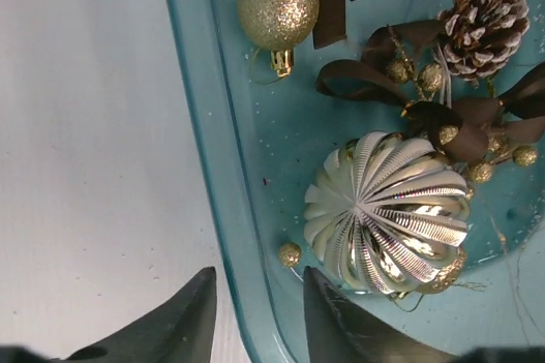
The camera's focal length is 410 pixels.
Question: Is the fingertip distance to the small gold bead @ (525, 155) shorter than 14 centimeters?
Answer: no

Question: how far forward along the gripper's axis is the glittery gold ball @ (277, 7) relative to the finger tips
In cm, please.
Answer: 10.0

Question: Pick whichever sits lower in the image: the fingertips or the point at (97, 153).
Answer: the fingertips

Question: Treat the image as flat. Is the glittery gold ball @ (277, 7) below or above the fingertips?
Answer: above

